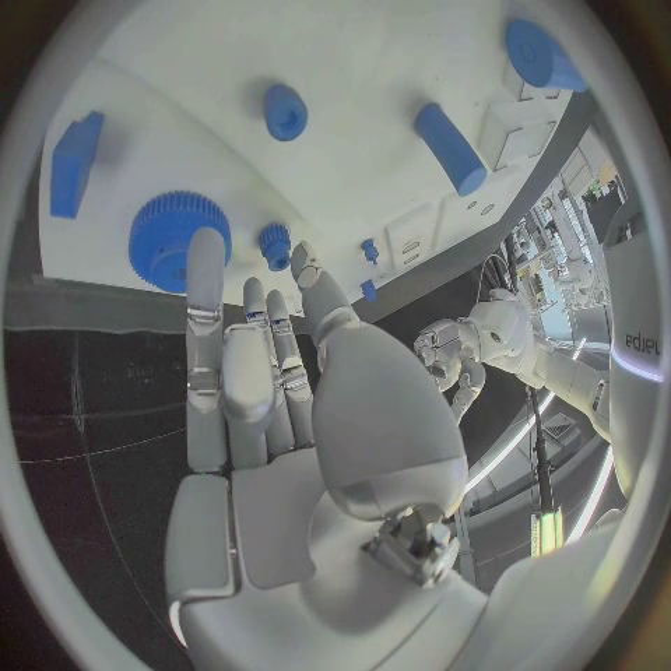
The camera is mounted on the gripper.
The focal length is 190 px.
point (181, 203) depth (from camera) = 2.5 in
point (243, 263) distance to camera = 5.4 in
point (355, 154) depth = 3.2 in
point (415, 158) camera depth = 3.7 in
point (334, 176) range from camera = 3.6 in
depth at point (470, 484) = 63.4 in
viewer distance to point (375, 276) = 11.1 in
